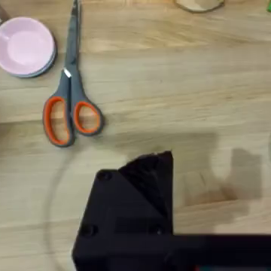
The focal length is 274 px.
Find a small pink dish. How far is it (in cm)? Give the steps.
Position in the image: (25, 46)
Opposite edges: (1, 24), (46, 69)
Apparent span = √((46 − 1)² + (69 − 24)²) = 64 px
True span ≈ 8.6 cm
Distance = focal length × true span / apparent span = 274 × 8.6 / 64 = 36.8 cm
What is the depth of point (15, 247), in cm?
35.5
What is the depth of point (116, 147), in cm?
38.0
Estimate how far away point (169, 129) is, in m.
0.39
